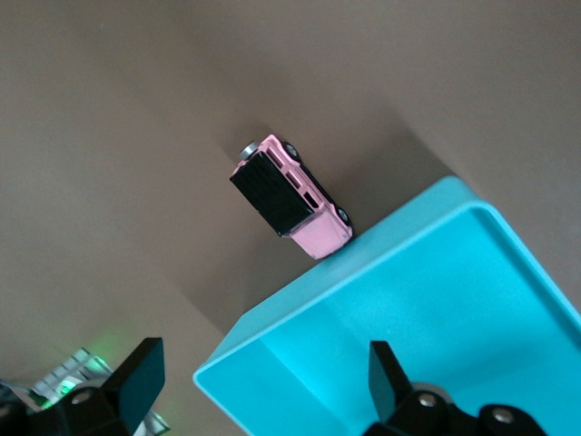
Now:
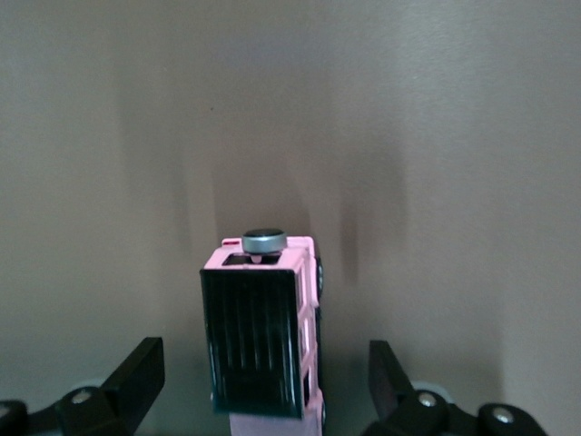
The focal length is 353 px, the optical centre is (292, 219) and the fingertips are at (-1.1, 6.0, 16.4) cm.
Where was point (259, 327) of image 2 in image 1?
[266, 184]
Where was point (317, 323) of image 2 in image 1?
[307, 173]
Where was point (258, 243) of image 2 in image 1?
[246, 152]
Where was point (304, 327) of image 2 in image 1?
[290, 174]
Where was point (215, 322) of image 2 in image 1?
[249, 196]
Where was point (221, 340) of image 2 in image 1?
[257, 201]
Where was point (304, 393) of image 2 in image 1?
[309, 201]
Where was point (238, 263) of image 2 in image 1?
[242, 166]
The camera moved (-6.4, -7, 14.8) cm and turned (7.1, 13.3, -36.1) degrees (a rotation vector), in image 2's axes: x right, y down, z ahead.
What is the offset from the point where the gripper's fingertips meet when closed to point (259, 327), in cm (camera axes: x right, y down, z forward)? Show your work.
Match in image 1: (266, 184)
Lens distortion: small
Without the rotation = (266, 184) rotated by (-7.1, -13.3, 36.1) degrees = (200, 190)
Parallax in y = 190 - 327 = -137 px
Pixels from centre = 190 - 219 = -29 px
Depth = (focal length · move down - pixels from centre · move ahead) / parallax = (353 · (-7) - (-29) · 14.8) / (-137) = (-2471 - (-429.2)) / (-137) = -2041.8 / (-137) = 14.9 cm
Right of the camera = (x - centre x) · depth / focal length = (259 - 292) · 14.9 / 353 = -1.4 cm
Down from the camera = (y - centre y) · depth / focal length = (327 - 219) · 14.9 / 353 = 4.6 cm
From the fingertips = (right, down, depth) - fingertips = (-1.4, 4.6, 14.9) - (-1.1, 6.0, 16.4) = (-0.3, -1.4, -1.5) cm
Would closing now pinch that exact spot? maybe
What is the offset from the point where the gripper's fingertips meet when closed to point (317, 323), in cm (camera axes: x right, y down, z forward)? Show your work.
Match in image 1: (307, 173)
Lens distortion: small
Without the rotation = (307, 173) rotated by (-7.1, -13.3, 36.1) degrees = (241, 207)
Parallax in y = 207 - 323 = -116 px
Pixels from centre = 207 - 219 = -12 px
Depth = (focal length · move down - pixels from centre · move ahead) / parallax = (353 · (-7) - (-12) · 14.8) / (-116) = (-2471 - (-177.6)) / (-116) = -2293.4 / (-116) = 19.8 cm
Right of the camera = (x - centre x) · depth / focal length = (317 - 292) · 19.8 / 353 = 1.4 cm
Down from the camera = (y - centre y) · depth / focal length = (323 - 219) · 19.8 / 353 = 5.8 cm
From the fingertips = (right, down, depth) - fingertips = (1.4, 5.8, 19.8) - (-1.1, 6.0, 16.4) = (2.5, -0.2, 3.4) cm
Would closing now pinch that exact spot? no
